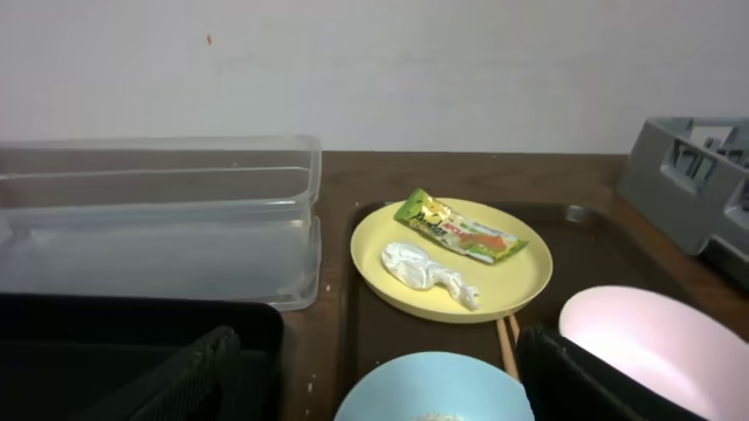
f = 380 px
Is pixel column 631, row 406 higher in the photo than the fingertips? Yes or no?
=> no
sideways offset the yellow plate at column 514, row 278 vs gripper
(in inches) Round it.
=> 5 in right
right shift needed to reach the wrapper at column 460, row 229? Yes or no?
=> yes
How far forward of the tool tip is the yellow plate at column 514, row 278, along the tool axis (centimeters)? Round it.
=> about 22 cm
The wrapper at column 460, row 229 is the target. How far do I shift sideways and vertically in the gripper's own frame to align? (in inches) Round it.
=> 3 in right, 5 in down
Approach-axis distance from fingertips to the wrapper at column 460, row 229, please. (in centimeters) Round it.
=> about 28 cm
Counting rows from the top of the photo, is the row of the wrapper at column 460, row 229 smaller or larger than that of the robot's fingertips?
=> smaller
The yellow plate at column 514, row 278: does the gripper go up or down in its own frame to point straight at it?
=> down
